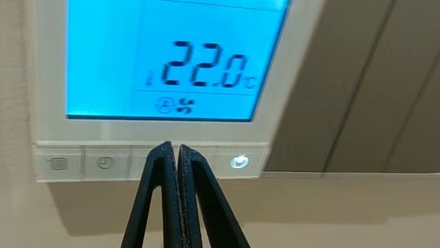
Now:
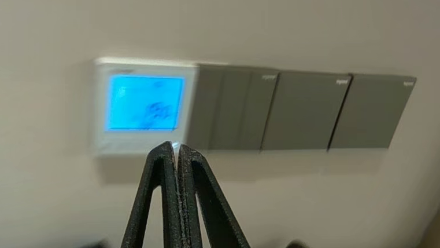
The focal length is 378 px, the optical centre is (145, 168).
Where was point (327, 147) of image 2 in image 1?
out of view
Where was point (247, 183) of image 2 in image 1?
[366, 229]
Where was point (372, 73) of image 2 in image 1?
out of view
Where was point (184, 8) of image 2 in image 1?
out of view
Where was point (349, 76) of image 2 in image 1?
out of view
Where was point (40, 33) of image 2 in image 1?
out of view
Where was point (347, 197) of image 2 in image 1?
out of view
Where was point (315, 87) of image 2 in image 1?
out of view
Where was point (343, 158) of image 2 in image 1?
out of view
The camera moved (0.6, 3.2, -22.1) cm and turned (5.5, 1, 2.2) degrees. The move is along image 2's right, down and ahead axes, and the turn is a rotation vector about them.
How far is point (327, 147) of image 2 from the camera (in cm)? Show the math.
Match in image 1: out of view, so can't triangulate
Depth ≈ 41.2 cm
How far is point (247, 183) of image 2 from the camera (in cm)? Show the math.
Match in image 1: (366, 229)
Lens distortion: small
Corrected for the turn = (366, 229) rotated by (-5.5, -1, -2.2) degrees = (364, 258)
Disparity in x = 364 - 247 = 117 px
Pixels from centre = 364 - 145 = 219 px
Depth = (focal length × move right - pixels from centre × move ahead) / disparity = (378 × 0.6 - 219 × (-22.1)) / 117 = (226.8 - (-4839.9)) / 117 = 5066.7 / 117 = 43.3 cm
